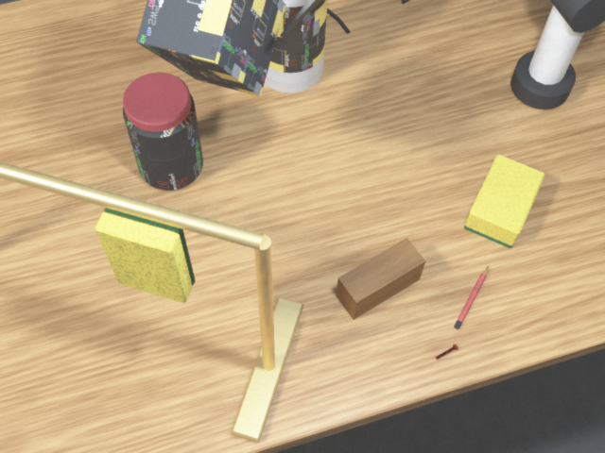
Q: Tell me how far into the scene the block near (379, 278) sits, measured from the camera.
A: 876 millimeters
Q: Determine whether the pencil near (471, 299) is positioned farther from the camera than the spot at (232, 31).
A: Yes
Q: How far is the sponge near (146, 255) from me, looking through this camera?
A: 649 millimeters
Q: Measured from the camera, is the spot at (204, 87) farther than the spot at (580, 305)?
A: Yes
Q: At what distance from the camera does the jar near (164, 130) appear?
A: 876 millimeters
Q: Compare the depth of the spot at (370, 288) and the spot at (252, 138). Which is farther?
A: The spot at (252, 138)
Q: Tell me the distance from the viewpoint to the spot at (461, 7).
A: 1139 millimeters
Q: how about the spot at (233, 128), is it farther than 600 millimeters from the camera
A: Yes
